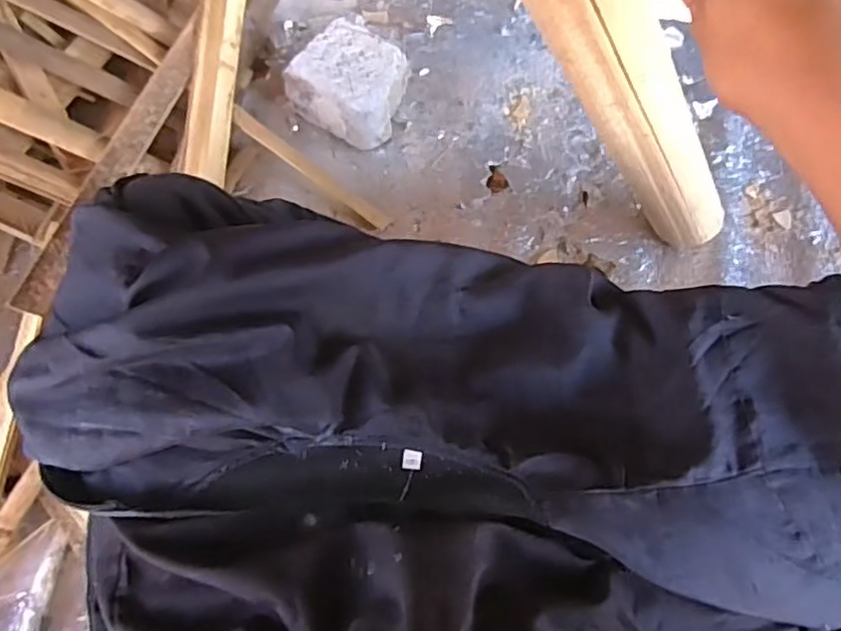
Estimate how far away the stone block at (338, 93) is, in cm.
83.5
